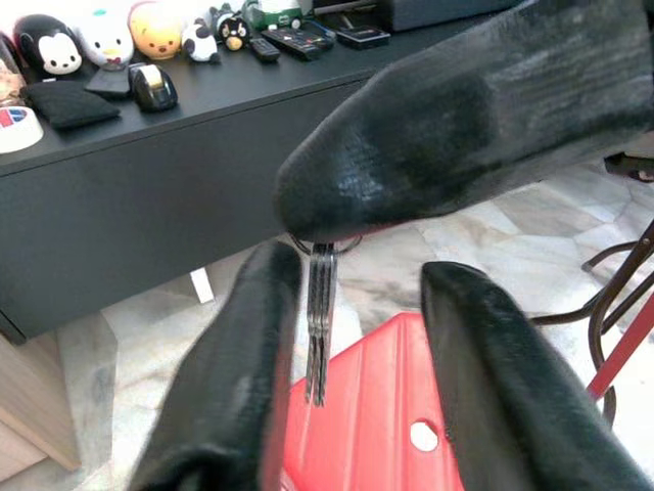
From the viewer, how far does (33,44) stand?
0.79m

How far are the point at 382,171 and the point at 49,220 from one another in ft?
2.53

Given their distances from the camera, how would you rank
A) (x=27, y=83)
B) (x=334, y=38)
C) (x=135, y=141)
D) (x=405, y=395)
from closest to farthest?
(x=405, y=395)
(x=135, y=141)
(x=27, y=83)
(x=334, y=38)

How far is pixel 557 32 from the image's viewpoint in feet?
0.21

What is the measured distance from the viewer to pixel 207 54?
89.1cm

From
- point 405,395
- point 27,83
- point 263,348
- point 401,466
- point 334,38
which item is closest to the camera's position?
point 263,348

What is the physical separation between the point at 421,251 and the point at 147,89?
86.1 cm

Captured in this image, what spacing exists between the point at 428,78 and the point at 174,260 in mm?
866

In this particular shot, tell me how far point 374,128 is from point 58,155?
0.72 meters

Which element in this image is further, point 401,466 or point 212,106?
point 212,106

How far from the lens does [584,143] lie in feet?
0.23

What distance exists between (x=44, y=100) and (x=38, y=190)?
0.17 metres

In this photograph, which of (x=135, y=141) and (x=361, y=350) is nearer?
(x=361, y=350)

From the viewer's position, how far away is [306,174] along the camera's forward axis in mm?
77

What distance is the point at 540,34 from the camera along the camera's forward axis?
6.6 centimetres

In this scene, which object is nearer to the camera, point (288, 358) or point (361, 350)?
point (288, 358)

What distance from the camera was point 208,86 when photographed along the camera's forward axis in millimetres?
805

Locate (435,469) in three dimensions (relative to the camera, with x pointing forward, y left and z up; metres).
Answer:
(0.411, -0.105, -0.225)

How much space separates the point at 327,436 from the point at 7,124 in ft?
2.13

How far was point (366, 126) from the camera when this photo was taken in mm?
72

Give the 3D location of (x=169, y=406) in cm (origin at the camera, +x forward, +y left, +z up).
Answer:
(6.1, 2.4, -2.4)

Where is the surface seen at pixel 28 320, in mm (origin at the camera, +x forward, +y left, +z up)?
(758, 559, -141)

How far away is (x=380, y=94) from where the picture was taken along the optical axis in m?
0.07
